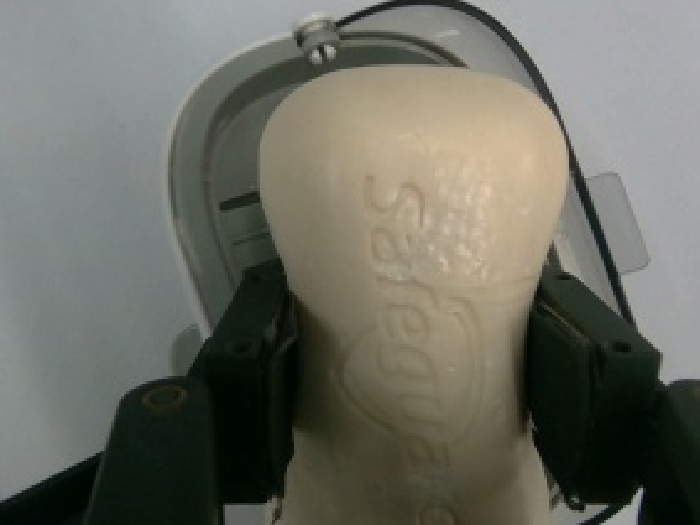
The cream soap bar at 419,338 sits 79 mm from the camera.
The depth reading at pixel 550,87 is 174 mm.
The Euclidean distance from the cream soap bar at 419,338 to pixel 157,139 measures 120 mm.
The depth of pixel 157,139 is 165 mm.
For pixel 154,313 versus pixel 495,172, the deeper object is pixel 154,313.
